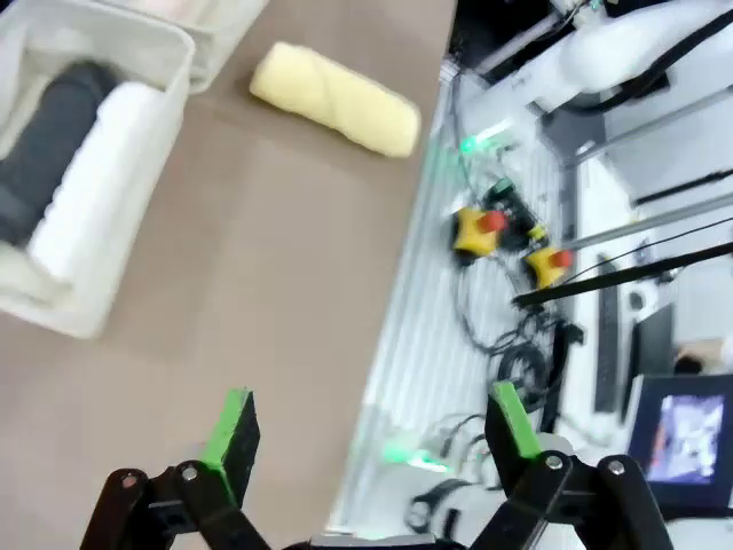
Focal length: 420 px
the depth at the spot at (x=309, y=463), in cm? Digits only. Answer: 44.3
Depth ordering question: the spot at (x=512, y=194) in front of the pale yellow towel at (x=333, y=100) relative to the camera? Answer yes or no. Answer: No
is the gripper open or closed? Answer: open
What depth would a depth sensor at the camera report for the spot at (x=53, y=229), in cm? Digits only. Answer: 27.5
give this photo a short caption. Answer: robot gripper above a tan table with rolled cloths
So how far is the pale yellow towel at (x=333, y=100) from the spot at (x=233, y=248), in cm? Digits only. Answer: 21.3
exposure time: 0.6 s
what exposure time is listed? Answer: the listed exposure time is 0.6 s.
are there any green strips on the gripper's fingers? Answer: yes, each finger has a green strip on it.
